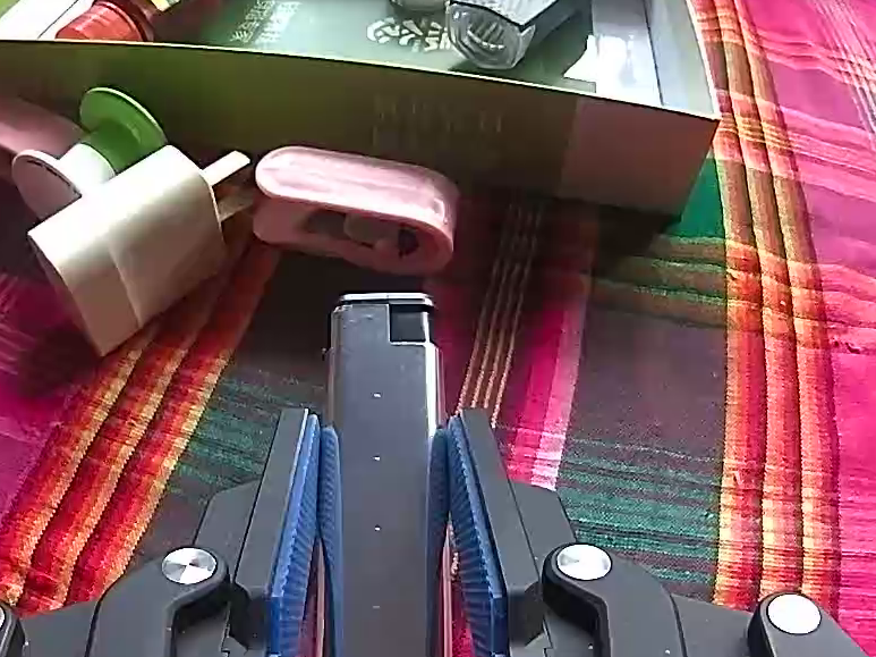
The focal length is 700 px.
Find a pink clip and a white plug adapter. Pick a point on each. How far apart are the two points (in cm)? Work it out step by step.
Pink clip: pixel (355, 210), depth ≈ 15.4 cm
White plug adapter: pixel (132, 250), depth ≈ 14.0 cm
Offset across the image ≈ 4.7 cm
Depth offset = 15.4 − 14.0 = 1.4 cm
Straight-line distance = √(offset across the image² + depth offset²) = √(4.7² + 1.4²) = 4.9 cm
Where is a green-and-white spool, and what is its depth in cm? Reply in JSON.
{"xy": [92, 159], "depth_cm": 16.5}
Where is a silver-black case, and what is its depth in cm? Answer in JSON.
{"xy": [525, 2], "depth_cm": 21.0}
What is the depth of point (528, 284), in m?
0.166
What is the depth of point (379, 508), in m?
0.110
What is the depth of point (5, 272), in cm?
17.1
